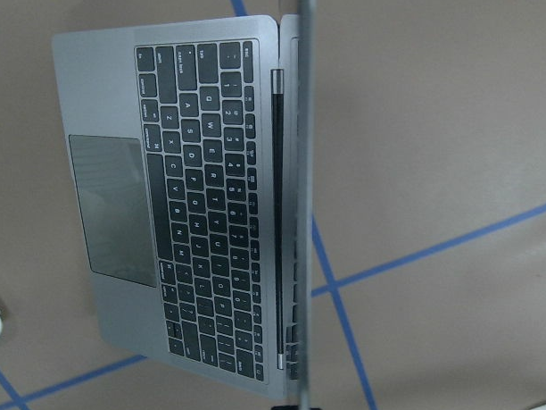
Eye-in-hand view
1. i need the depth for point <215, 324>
It's about 342 mm away.
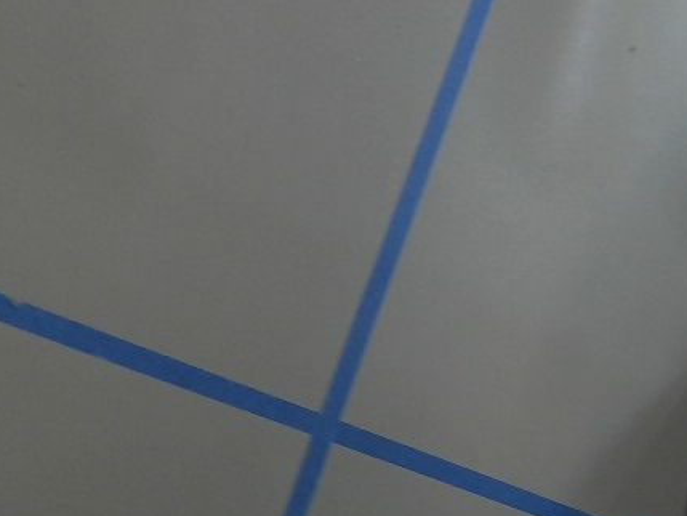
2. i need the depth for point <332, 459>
It's about 321 mm away.
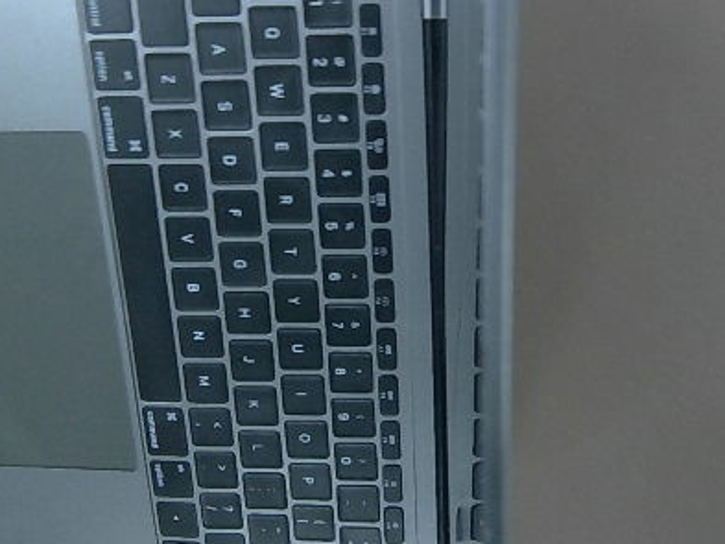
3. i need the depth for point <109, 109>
It's about 274 mm away.
